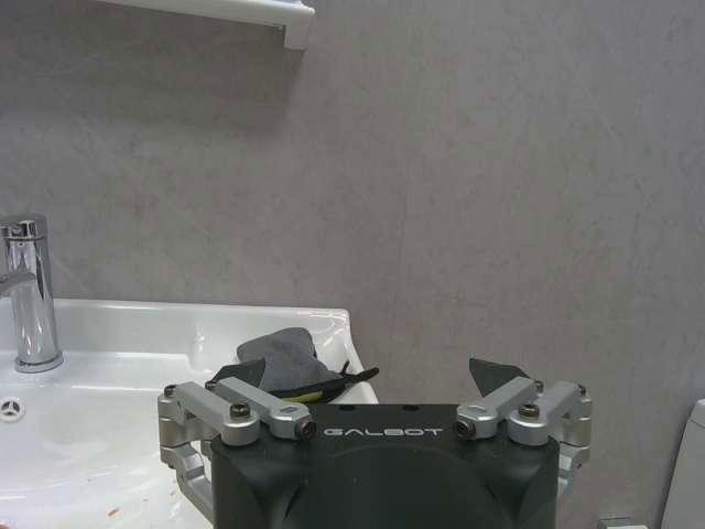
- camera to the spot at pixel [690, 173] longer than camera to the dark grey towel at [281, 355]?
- yes
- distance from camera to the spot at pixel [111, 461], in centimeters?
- about 50.0 cm
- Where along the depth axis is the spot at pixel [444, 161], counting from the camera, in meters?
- about 0.643 m
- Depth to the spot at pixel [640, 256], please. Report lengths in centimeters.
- about 72.7 cm
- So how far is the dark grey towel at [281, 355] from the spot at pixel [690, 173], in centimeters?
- about 73.4 cm
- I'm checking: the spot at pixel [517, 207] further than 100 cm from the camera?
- no
